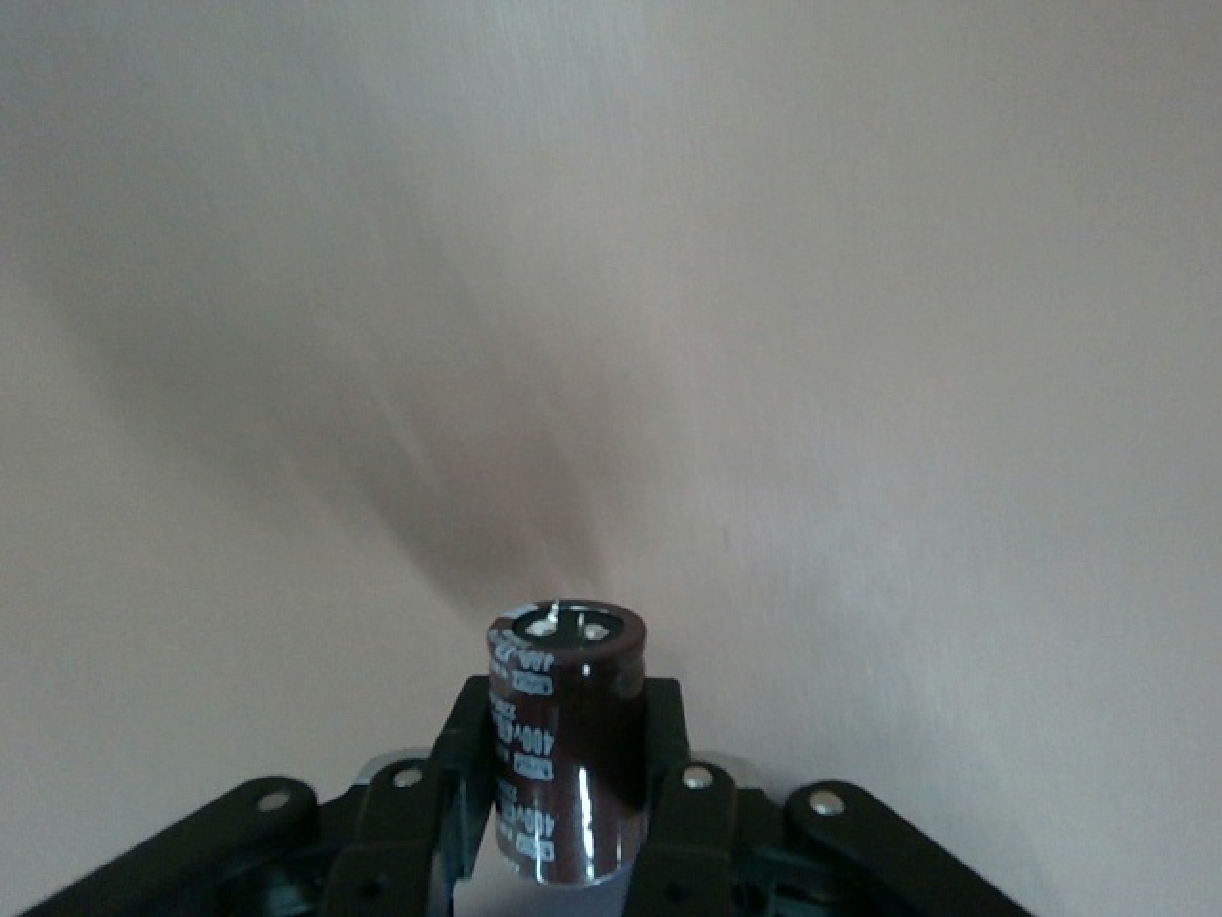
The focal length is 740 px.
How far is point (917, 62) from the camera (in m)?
0.17
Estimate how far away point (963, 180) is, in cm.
17.7
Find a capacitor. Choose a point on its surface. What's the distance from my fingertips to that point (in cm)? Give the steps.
Where the fingertips would meet: pixel (570, 746), depth ≈ 16.4 cm
Capacitor: pixel (566, 667), depth ≈ 12.6 cm
Forward = object depth - fingertip depth = 12.6 - 16.4 = -3.8 cm
Right of the fingertips ≈ 0.2 cm
Down from the fingertips ≈ -2.8 cm
Total distance = √(forward² + right² + down²) = √((-3.8)² + 0.2² + (-2.8)²) = 4.7 cm
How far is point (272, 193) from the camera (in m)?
0.18
